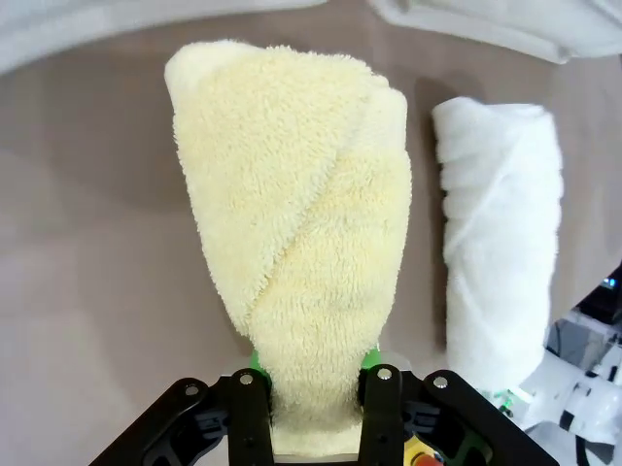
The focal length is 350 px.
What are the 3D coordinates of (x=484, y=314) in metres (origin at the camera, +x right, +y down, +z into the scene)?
(0.118, 0.051, 0.214)

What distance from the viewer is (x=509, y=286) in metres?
0.201

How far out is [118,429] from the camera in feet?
0.592

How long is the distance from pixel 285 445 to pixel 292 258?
7.2cm

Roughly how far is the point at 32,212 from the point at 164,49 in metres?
0.110

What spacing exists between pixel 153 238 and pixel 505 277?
0.211m

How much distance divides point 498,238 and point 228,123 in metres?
0.178

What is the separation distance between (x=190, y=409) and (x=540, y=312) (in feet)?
0.762

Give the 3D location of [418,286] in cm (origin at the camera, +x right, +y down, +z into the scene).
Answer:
(8.1, 3.6, 25.4)

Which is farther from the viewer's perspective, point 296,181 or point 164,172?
point 164,172

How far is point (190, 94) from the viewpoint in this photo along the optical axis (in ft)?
0.294

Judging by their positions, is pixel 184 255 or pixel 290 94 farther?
pixel 184 255

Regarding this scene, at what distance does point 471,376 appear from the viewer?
234 mm

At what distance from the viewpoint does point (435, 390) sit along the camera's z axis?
0.093m

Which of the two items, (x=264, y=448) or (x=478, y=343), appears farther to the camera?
(x=478, y=343)

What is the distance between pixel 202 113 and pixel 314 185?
0.037 m

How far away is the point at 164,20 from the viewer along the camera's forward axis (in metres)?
0.148

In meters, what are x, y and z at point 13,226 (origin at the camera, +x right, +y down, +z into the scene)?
(-0.157, -0.007, 0.139)

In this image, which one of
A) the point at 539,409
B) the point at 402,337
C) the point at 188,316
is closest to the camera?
the point at 188,316

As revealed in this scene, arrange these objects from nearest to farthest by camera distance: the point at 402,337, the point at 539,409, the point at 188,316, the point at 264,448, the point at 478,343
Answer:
the point at 264,448 → the point at 188,316 → the point at 478,343 → the point at 402,337 → the point at 539,409

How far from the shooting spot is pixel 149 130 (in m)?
0.162

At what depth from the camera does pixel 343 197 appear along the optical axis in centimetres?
9.4

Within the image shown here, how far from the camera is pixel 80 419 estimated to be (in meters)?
0.169
